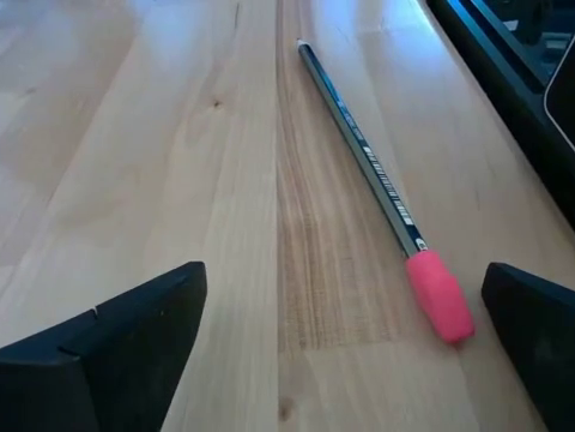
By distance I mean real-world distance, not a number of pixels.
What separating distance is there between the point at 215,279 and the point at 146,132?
3.74 inches

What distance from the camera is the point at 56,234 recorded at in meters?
0.15

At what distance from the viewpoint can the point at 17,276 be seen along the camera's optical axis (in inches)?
5.59

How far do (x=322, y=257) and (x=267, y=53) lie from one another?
144mm

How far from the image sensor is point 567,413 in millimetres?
74

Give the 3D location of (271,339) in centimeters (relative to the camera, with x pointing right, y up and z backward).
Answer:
(-0.5, -3.5, -11.2)

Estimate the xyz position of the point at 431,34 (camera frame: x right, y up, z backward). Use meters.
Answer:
(0.081, 0.102, -0.213)

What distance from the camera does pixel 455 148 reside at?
151mm

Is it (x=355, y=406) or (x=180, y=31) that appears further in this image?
(x=180, y=31)

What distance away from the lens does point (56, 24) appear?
0.30 m

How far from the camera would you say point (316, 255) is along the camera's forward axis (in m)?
0.13

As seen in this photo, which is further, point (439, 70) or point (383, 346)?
point (439, 70)

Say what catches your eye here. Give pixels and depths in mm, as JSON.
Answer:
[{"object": "pencil", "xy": [375, 190], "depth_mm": 136}]

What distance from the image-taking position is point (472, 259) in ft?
0.39

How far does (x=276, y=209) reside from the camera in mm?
144

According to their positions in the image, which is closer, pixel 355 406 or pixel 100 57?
pixel 355 406

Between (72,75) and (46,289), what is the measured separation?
158 millimetres

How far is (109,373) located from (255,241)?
73 millimetres
